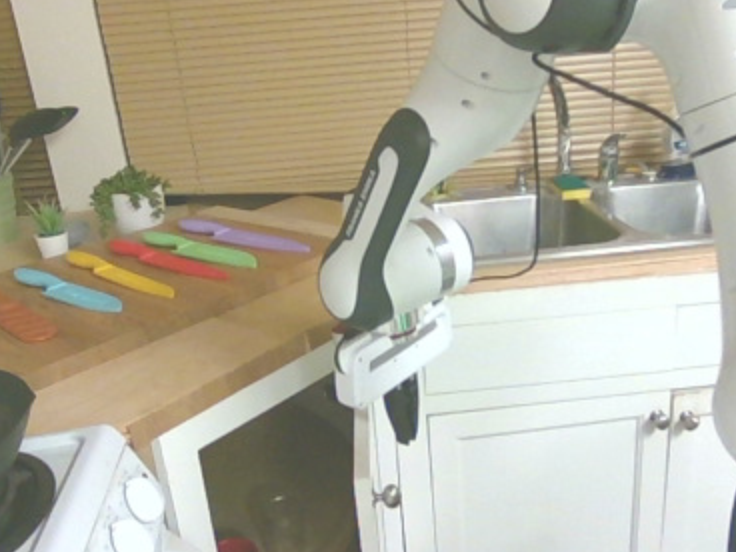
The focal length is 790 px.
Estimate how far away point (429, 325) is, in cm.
104.4
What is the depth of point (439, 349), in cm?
106.3
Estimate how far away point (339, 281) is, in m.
0.820
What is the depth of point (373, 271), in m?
0.792
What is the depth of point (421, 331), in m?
1.033
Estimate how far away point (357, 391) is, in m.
0.949
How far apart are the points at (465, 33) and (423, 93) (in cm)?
7.3
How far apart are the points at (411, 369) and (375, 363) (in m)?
0.069
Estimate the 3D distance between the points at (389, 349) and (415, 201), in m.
0.287
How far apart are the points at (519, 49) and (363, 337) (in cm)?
42.4
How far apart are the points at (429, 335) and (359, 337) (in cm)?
12.1
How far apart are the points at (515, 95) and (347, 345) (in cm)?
38.3
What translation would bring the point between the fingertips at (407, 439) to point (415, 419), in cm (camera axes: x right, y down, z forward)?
1.0, -2.9, -1.1
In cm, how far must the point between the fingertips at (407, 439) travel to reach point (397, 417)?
4.6
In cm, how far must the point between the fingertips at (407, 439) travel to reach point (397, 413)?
5.3
